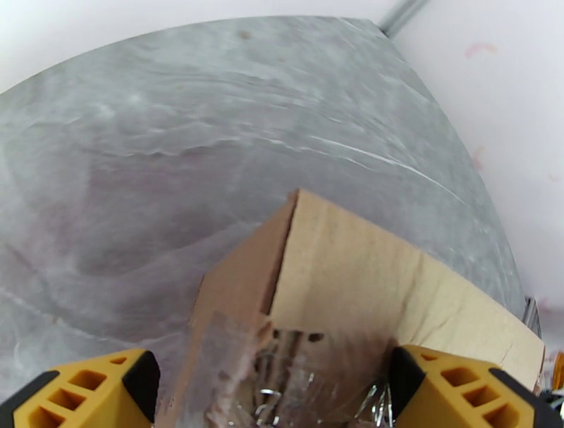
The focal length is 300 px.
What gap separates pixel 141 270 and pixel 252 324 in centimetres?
15.8

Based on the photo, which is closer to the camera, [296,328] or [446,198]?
[296,328]

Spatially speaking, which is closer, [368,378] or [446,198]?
[368,378]

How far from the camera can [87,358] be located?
0.539ft

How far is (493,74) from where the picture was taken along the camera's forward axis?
1.308 ft

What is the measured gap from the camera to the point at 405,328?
3.53 inches

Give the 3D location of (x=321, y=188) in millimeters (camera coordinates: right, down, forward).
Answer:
(45, -32, 288)

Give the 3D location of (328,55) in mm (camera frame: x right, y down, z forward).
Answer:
(75, -234, 368)

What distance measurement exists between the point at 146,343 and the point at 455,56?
68.3cm

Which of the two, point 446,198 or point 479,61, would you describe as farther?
point 479,61

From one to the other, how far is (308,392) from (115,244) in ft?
0.595

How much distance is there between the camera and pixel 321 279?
0.081 meters

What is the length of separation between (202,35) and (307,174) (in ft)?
0.690

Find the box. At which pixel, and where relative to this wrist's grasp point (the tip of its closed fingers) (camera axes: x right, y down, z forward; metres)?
[338, 281], offset (0.015, -0.031, -0.008)

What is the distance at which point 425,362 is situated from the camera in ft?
0.244

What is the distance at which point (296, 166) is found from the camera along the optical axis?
285 millimetres

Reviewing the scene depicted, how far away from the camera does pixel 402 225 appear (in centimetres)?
32.1

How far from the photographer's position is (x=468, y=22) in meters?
0.378
